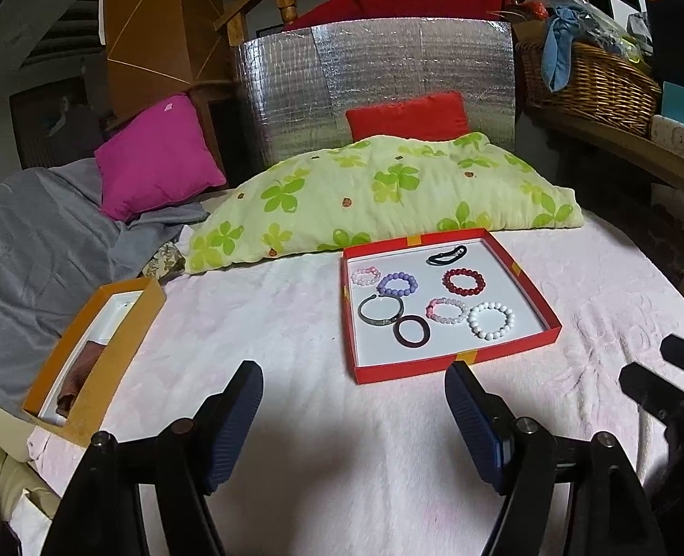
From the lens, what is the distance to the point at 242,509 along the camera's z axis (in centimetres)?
22.2

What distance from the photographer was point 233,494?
9.27 inches

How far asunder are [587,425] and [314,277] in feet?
1.522

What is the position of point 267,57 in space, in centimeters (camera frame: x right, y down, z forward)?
(-27.2, -79.0, 84.7)

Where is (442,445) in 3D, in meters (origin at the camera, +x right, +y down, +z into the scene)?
(0.097, 0.164, 0.251)

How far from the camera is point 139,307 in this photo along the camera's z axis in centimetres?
46.9

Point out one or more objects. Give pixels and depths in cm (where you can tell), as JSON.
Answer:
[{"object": "wooden shelf", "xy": [647, 155]}, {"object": "magenta cushion", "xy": [155, 155], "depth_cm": 69.0}, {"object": "red cushion", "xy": [406, 116], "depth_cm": 89.7}, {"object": "silver foil panel", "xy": [377, 72], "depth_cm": 86.6}, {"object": "green clover-print pillow", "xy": [391, 195], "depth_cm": 55.8}, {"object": "wicker basket", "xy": [593, 81]}]

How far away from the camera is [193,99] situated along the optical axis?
30.04 inches

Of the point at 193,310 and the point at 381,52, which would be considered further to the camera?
the point at 381,52

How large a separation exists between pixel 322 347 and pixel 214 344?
169mm

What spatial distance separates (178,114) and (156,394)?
78.2 cm

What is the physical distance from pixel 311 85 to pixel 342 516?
1.146 metres

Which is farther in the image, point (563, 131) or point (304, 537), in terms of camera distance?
point (563, 131)

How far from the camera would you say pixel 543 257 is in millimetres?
462

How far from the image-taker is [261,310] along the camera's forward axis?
0.466 meters

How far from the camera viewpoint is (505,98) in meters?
0.821

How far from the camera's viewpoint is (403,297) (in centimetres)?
43.1

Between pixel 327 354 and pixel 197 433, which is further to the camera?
pixel 327 354
